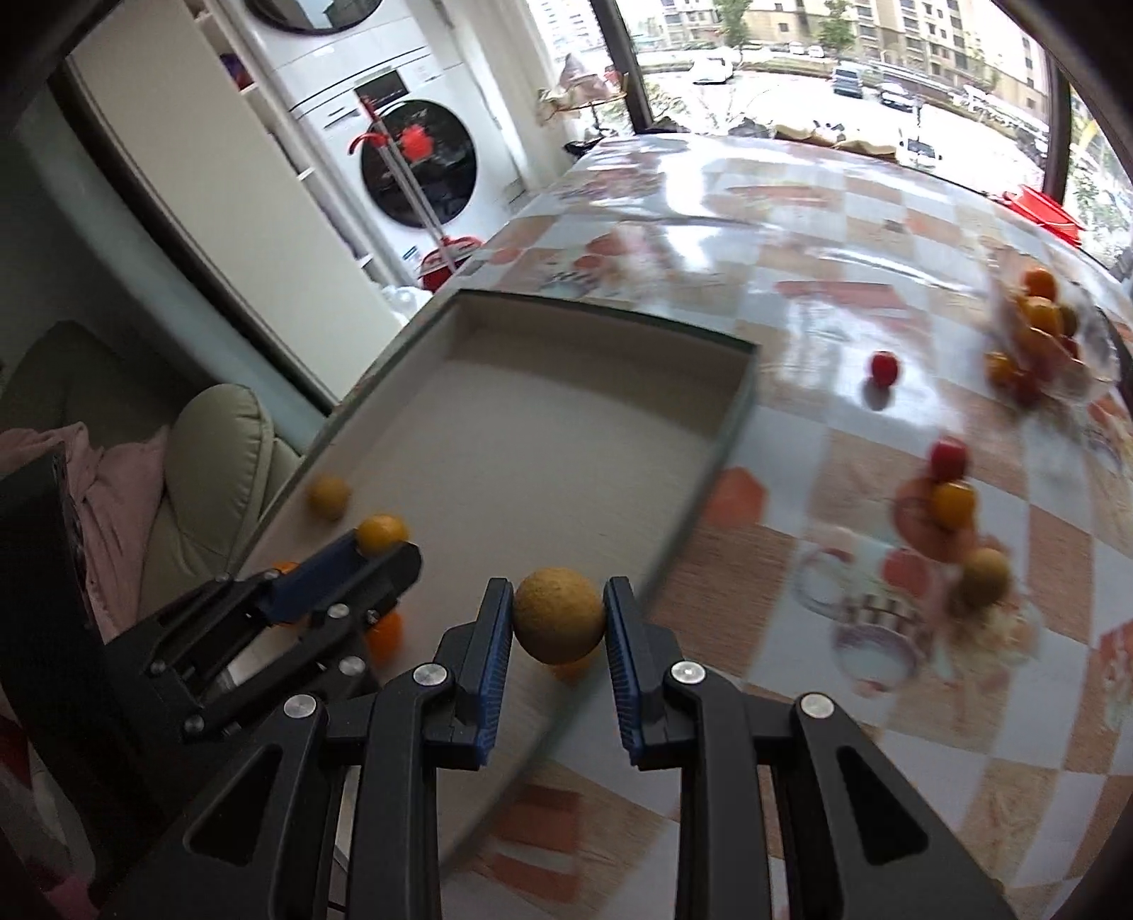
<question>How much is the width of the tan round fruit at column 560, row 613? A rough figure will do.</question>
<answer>26 mm</answer>
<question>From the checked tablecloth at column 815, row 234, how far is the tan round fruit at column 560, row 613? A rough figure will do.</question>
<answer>341 mm</answer>
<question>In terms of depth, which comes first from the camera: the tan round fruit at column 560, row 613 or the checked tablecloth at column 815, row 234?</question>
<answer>The tan round fruit</answer>
